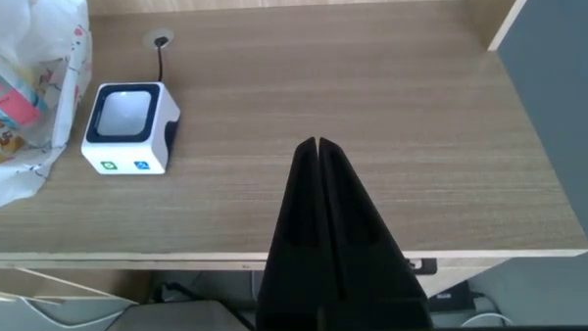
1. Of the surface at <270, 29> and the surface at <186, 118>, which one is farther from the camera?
The surface at <270, 29>, it's more distant.
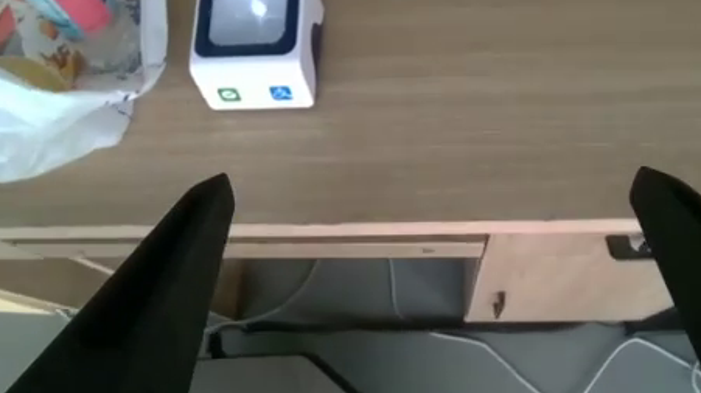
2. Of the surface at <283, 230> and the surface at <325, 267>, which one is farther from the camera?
The surface at <325, 267>, it's more distant.
